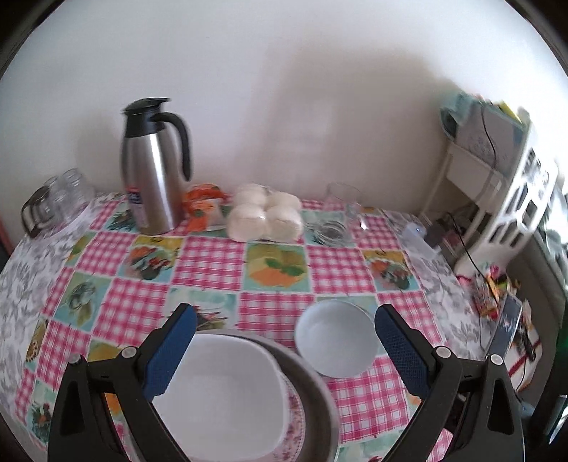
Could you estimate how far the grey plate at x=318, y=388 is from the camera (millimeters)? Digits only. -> 191
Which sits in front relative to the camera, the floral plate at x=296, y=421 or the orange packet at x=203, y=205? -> floral plate
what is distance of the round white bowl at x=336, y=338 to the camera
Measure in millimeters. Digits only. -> 277
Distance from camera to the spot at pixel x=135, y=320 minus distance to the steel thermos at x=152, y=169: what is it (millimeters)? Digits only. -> -76
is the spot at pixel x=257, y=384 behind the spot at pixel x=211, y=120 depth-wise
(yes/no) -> No.
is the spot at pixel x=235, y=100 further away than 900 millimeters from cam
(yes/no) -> No.
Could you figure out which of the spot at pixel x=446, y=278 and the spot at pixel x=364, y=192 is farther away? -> spot at pixel x=364, y=192
